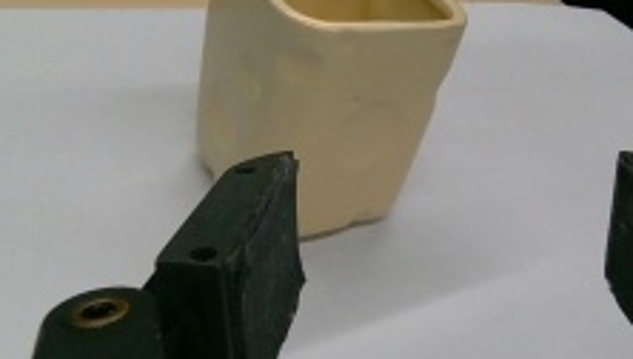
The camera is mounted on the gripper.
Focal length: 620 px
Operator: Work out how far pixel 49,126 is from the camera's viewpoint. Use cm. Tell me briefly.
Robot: Pixel 49,126 lies at roughly 31.3 cm from the camera.
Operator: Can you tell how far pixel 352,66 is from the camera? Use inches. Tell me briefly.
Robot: The range from the camera to pixel 352,66 is 8.6 in.
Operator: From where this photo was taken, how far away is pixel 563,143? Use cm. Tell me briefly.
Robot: From where the picture was taken, pixel 563,143 is about 39.9 cm away.
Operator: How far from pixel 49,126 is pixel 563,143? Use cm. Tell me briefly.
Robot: Pixel 49,126 lies at a distance from pixel 563,143 of about 30.1 cm.
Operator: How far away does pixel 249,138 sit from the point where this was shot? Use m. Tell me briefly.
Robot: Looking through the camera, pixel 249,138 is about 0.250 m away.
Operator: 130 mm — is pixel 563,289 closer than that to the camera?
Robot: no
